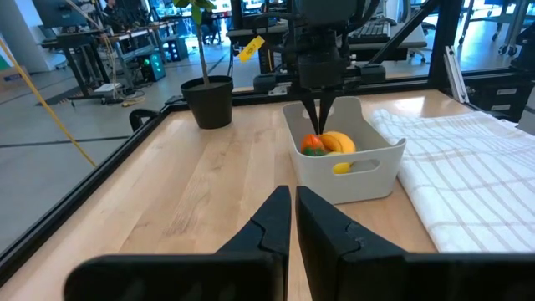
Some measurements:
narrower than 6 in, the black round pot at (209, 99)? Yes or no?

Yes

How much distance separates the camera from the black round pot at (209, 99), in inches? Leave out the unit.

23.1

